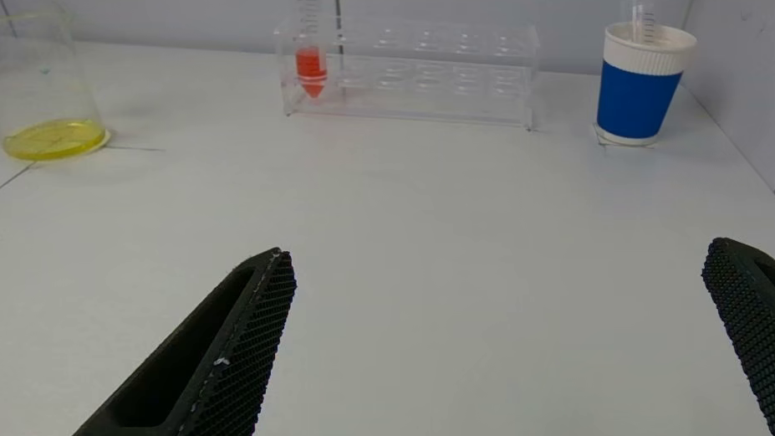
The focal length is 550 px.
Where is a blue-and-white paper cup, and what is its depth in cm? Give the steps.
Pixel: (640, 65)
Endpoints: (640, 144), (650, 44)
Span in pixels = sqrt((650 - 640)^2 + (144 - 44)^2) = 100 px
Real span: about 8.8 cm
Distance from the camera = focal length * real span / span in pixels = 550 * 8.8 / 100 = 48.4 cm
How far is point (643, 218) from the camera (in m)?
0.406
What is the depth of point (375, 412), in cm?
25.9
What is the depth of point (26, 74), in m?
0.390
